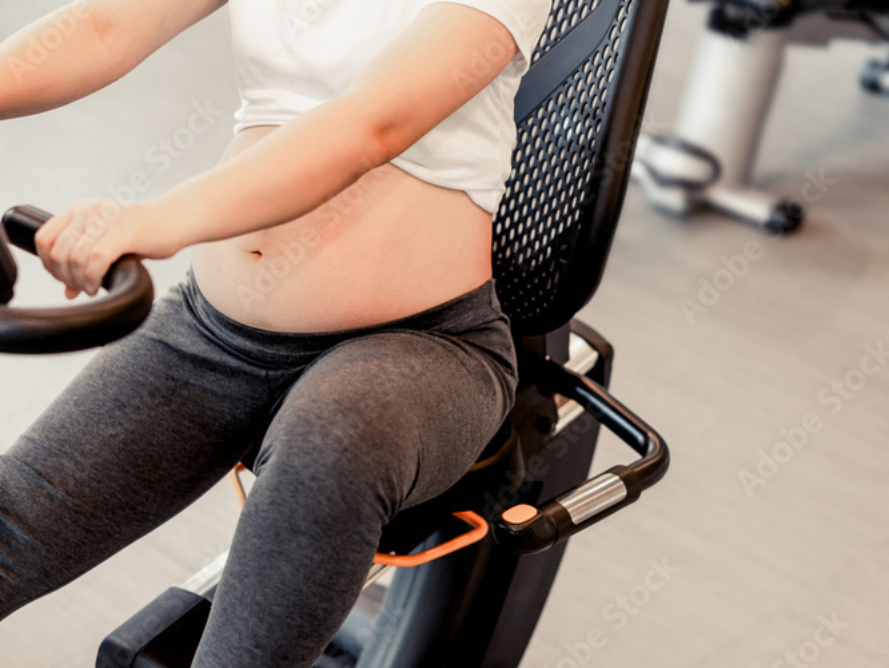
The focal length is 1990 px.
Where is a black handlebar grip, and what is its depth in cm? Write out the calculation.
Pixel: (596, 489)
Opposite edges: (531, 553), (630, 412)
Size in pixels = sqrt((630 - 531)^2 + (553 - 412)^2) = 172 px
True size ≈ 18.8 cm
Depth = focal length * true size / size in pixels = 1990 * 18.8 / 172 = 217.5 cm
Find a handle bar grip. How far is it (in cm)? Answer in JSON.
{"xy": [8, 318], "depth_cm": 162.8}
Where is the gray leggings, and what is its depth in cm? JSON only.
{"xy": [164, 461], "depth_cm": 214.8}
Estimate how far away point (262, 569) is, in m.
1.947
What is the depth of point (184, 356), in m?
2.165
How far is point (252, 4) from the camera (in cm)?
213.9
